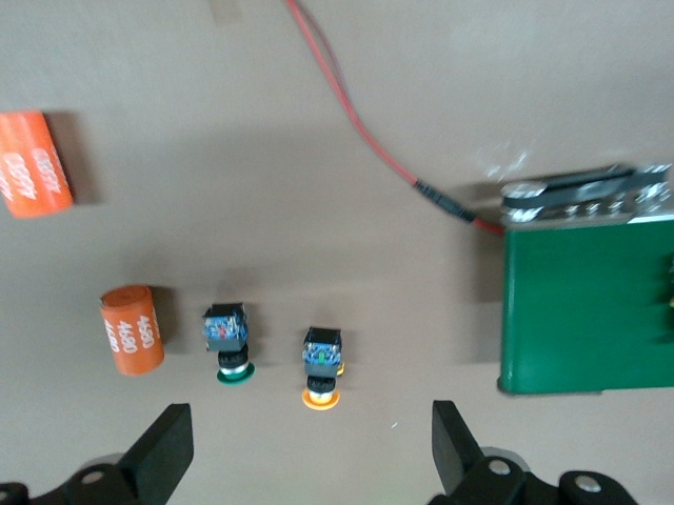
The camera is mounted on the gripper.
The distance between the lens and pixel (86, 62) is 32.6 centimeters.
The camera's distance to pixel (472, 408) is greater than its distance to pixel (649, 196) by 14.5 centimeters.
Seen from the camera, pixel (352, 38) lies at a depth of 30.5 centimeters.
Seen from the camera, pixel (335, 34) lies at a depth of 30.5 centimeters.
Pixel (410, 133) sits 33.0 centimeters from the camera.
The direct distance between pixel (323, 346) and pixel (352, 38) works out to 26.5 centimeters.
Taking depth into account, pixel (86, 62) and pixel (649, 196) are 44.6 centimeters apart.
